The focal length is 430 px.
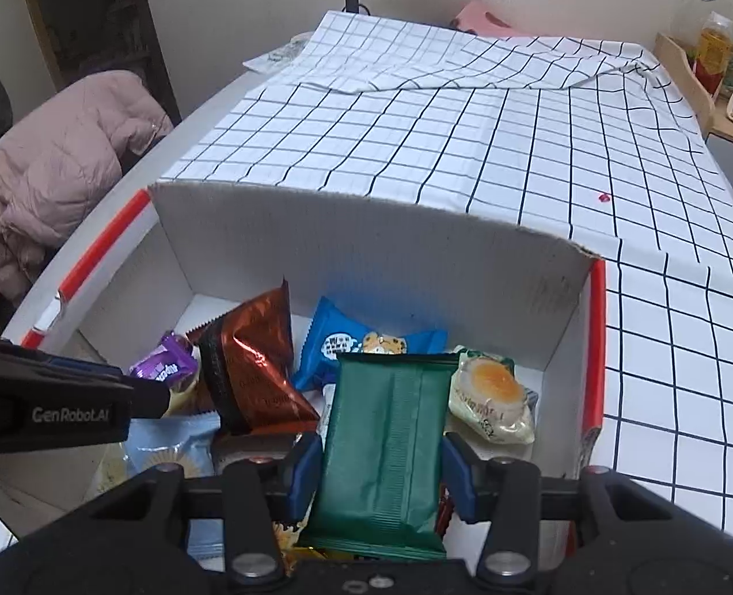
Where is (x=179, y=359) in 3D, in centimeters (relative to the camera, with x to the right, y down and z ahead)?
(-9.7, 3.0, 20.6)

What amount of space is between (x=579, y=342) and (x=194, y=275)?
10.47 inches

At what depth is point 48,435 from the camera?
0.276 ft

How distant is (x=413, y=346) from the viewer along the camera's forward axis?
25.8 centimetres

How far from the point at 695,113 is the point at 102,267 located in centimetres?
80.5

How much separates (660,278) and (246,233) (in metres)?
0.334

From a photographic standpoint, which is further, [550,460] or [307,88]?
[307,88]

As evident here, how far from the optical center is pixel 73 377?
102 millimetres

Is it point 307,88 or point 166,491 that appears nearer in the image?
point 166,491

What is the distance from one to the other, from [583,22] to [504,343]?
0.844 m

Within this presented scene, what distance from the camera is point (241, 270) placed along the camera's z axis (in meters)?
0.288

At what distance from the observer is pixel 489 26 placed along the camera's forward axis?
739 mm

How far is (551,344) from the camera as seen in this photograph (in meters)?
0.243

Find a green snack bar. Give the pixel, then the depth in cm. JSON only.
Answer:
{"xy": [386, 445], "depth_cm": 13.8}

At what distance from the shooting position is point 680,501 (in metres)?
0.194

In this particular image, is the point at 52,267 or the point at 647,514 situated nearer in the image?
the point at 647,514

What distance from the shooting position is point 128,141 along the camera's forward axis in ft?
2.818

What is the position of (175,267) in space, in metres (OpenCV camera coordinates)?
(-0.143, -0.025, 0.299)
